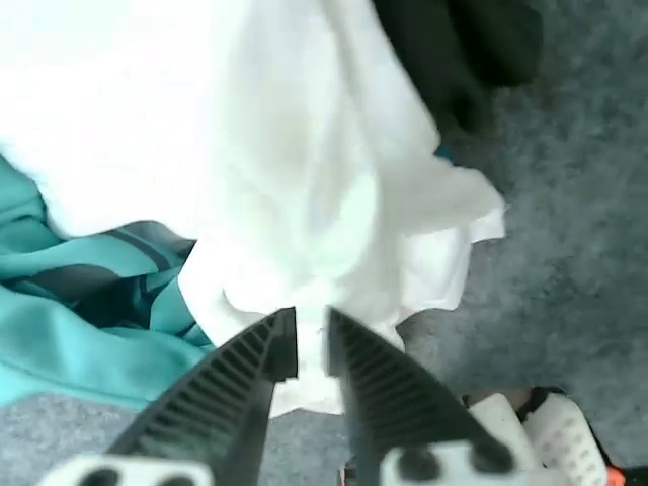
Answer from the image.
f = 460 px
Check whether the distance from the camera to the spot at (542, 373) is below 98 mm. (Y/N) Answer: N
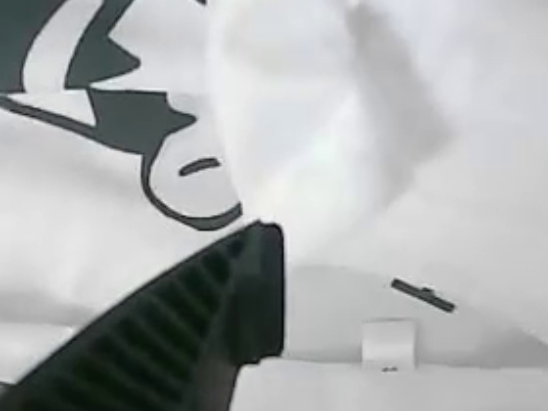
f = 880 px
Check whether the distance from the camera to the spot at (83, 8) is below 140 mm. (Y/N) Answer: N
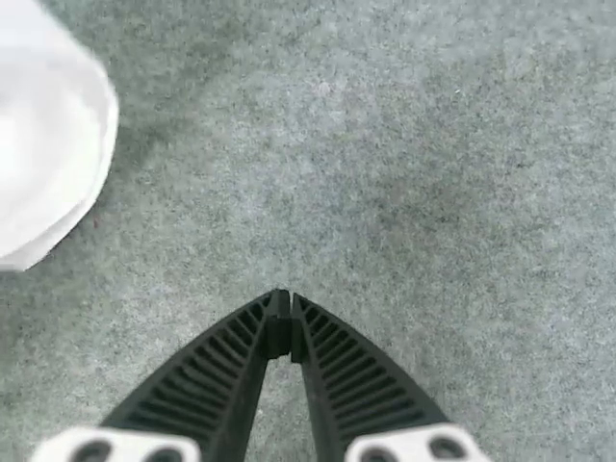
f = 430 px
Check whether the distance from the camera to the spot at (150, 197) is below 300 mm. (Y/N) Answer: Y
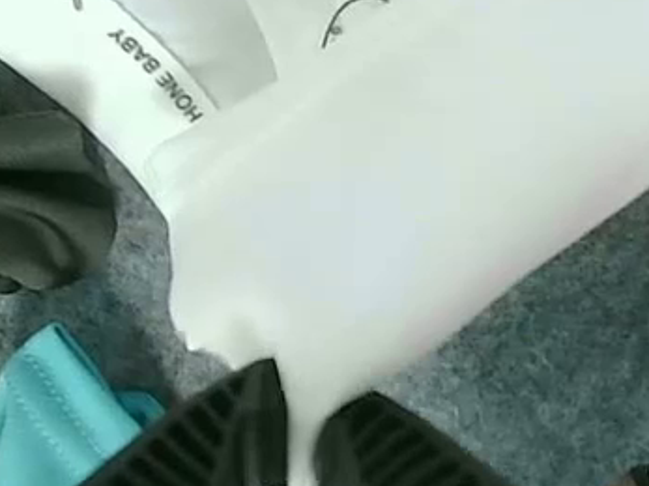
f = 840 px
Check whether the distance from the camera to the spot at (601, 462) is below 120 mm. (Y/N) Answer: N
